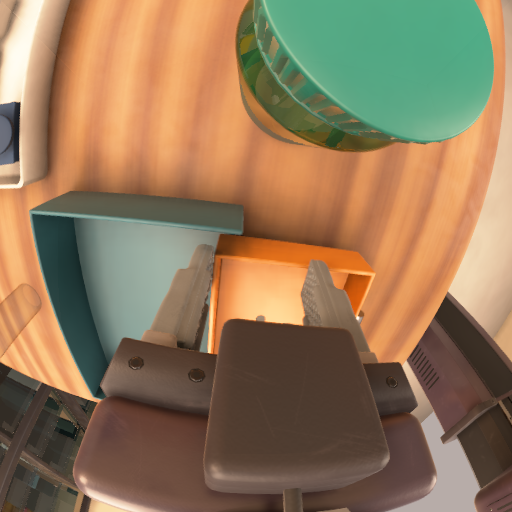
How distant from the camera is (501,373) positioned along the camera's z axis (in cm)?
28.5

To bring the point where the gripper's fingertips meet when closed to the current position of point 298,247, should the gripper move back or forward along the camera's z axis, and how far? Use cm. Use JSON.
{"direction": "forward", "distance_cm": 2.1}

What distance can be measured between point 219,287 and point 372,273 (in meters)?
0.116

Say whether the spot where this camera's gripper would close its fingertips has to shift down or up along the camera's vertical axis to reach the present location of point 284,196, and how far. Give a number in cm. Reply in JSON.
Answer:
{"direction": "up", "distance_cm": 5.4}

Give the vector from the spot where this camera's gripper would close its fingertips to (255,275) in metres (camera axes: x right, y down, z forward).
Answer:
(-0.003, 0.005, 0.036)

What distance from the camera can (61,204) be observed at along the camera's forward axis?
5.36 inches

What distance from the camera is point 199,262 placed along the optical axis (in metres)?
0.130

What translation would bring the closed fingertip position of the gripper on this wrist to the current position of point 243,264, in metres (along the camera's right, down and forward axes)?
(-0.012, -0.003, 0.031)

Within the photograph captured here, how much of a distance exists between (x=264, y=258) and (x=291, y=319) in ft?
0.279

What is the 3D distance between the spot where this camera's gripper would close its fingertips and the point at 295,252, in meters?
0.030

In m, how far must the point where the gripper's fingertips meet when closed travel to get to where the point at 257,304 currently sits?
0.057

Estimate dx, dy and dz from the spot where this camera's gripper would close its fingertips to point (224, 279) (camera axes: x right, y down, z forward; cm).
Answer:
(-2.7, 0.9, 3.6)

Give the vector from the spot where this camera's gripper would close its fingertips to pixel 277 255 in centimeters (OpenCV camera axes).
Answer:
(1.2, -1.0, 0.4)

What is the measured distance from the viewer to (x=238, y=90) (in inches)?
5.78

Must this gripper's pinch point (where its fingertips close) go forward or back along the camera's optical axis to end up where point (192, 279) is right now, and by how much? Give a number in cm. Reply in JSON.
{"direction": "back", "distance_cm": 4.3}

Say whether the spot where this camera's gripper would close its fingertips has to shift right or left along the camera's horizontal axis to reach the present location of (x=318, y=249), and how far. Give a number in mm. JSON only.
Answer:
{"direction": "right", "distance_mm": 44}

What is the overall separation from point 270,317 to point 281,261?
0.076 meters

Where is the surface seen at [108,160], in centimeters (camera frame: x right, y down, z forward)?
(-11.4, -7.4, 16.2)

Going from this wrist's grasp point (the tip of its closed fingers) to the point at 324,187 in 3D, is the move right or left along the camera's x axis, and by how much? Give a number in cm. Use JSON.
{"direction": "right", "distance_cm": 4.9}

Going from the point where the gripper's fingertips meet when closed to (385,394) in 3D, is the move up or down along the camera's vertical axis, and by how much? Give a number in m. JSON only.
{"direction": "down", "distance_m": 0.033}
